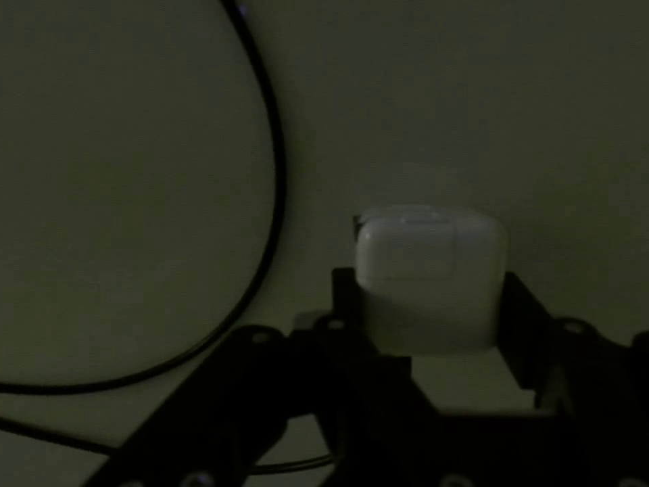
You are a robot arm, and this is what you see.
Camera-to-point at (493,67) range in m? Roughly is fine. Answer in JSON. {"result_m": 0.16}
Who is nearer to the camera, the point at (410,217) or the point at (617,154)? Answer in JSON. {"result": "point at (410,217)"}
What margin of depth does the point at (5,308) have over the point at (570,43) in m? Roughly is fine. Answer in JSON. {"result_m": 0.03}
In this picture, how far from the camera is the point at (599,130) in m? Roughly is fine. Answer in JSON. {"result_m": 0.17}
Give me the depth of the point at (568,148). Answer in m. Roughly is fine. Answer in JSON. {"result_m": 0.18}
Using depth, how far is the point at (410,217) from the point at (568,148) in m? Roughly is fine. Answer in JSON. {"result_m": 0.07}
